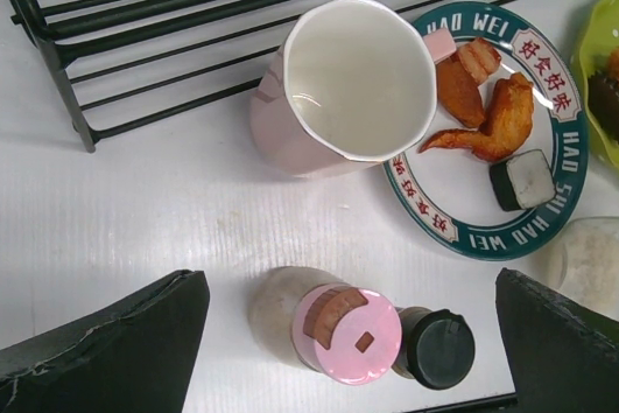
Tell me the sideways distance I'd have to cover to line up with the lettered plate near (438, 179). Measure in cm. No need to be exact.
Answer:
My estimate is 7 centimetres to the right.
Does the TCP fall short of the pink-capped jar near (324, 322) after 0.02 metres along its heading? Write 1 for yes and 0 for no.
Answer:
1
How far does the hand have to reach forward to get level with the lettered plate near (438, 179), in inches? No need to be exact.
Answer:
Approx. 7 inches.
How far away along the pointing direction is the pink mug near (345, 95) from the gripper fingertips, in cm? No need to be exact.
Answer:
18 centimetres in the pointing direction.
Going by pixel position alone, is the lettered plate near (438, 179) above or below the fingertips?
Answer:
The lettered plate near (438, 179) appears above the fingertips in the picture.
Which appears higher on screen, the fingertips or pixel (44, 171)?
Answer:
Pixel (44, 171) is higher in the image.
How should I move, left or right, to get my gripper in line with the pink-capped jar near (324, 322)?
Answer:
Left, no doubt.
